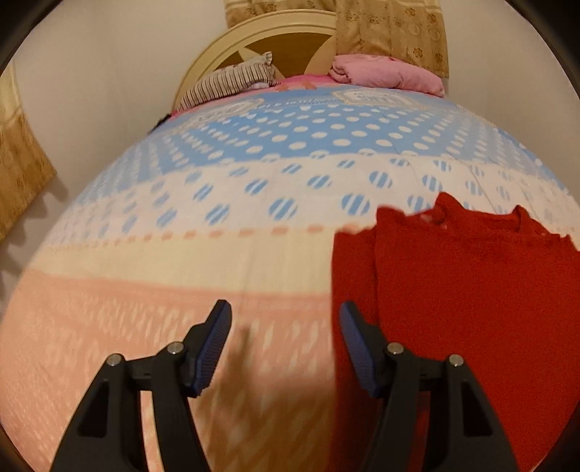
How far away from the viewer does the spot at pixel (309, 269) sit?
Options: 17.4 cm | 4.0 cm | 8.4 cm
17.4 cm
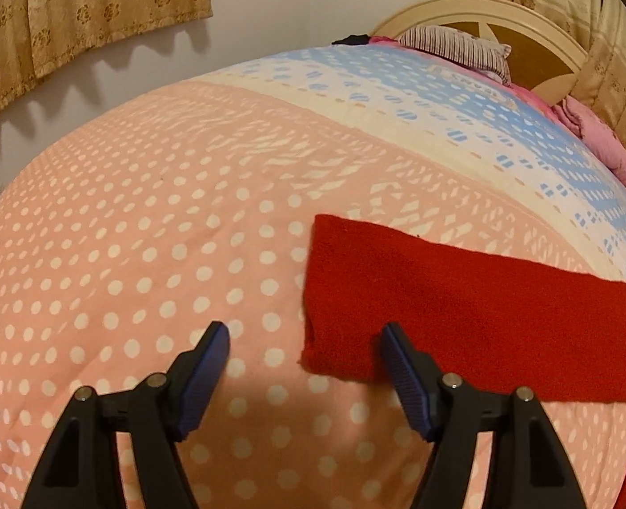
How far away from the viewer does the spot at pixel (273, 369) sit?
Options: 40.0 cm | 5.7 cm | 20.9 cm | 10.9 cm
10.9 cm
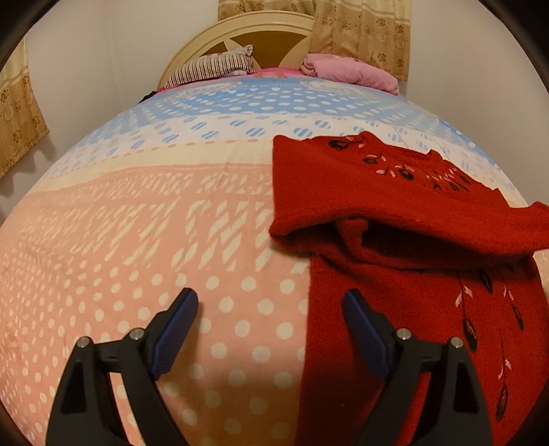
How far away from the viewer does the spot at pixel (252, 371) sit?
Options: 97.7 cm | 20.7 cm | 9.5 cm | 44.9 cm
9.5 cm
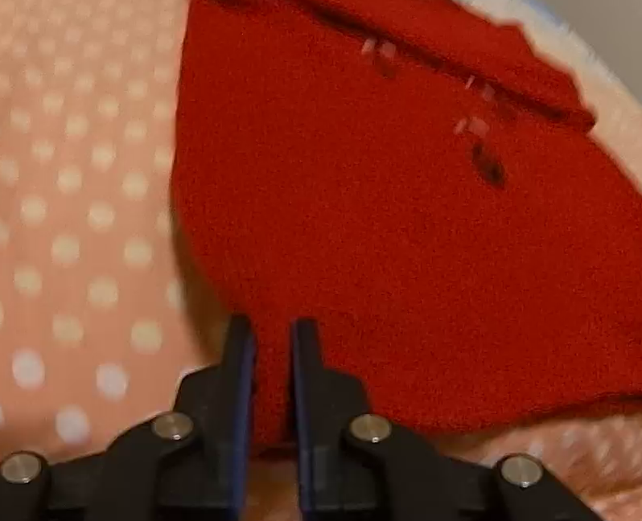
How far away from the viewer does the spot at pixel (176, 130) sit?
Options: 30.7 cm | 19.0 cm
19.0 cm
